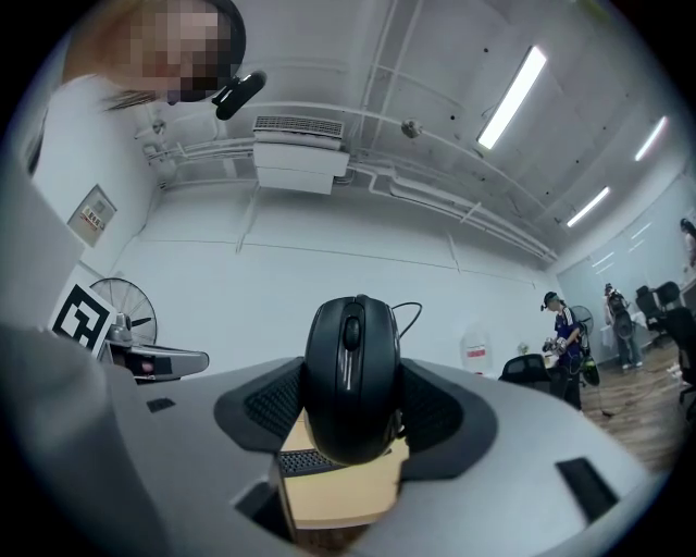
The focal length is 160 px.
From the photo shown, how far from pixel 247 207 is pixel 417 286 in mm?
2162

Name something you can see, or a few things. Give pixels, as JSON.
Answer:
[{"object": "black wired mouse", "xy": [351, 376]}]

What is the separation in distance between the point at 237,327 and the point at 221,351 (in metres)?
0.234

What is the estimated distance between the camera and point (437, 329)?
1.486m

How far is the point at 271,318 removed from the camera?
1.238 meters

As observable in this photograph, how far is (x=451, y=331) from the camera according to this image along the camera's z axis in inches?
59.36

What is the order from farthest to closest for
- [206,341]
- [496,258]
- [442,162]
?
1. [496,258]
2. [442,162]
3. [206,341]

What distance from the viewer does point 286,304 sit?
1317 millimetres

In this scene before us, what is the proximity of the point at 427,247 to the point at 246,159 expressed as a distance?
2707mm

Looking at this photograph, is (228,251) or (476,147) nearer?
(228,251)

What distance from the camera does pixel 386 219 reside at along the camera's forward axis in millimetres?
2055

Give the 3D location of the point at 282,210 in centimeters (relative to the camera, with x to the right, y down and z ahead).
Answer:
(-82.2, -80.8, 177.8)

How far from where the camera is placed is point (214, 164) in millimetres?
1603

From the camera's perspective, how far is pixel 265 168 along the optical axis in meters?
1.431

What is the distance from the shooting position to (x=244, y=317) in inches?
46.72

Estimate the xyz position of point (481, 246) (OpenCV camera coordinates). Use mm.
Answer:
(2178, -545, 2322)

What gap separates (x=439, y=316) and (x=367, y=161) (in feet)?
5.939

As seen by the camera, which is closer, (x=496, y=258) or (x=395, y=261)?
(x=395, y=261)
